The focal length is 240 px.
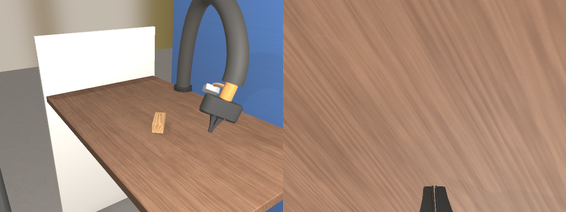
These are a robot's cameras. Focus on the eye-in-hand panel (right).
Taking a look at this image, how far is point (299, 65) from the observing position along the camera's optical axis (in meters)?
0.151

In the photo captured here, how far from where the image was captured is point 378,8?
0.112 metres

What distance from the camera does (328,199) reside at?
24.7 cm

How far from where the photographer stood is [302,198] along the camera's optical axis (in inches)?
10.64

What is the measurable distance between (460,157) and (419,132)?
0.097ft

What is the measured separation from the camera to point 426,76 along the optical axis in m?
0.124

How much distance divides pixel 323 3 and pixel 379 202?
0.547 feet

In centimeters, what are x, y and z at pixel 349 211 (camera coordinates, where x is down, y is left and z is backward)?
(10.8, 7.7, -24.5)

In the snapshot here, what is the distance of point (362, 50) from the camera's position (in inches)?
5.03

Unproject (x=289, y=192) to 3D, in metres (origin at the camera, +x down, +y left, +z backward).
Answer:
(0.100, 0.156, -0.273)

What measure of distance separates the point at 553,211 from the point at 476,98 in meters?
0.087

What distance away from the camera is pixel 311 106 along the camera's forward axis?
0.170m

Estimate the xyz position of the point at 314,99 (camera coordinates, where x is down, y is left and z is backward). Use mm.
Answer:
(-5, 76, -165)

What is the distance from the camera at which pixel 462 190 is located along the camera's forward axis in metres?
0.164

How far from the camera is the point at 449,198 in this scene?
17.4 centimetres
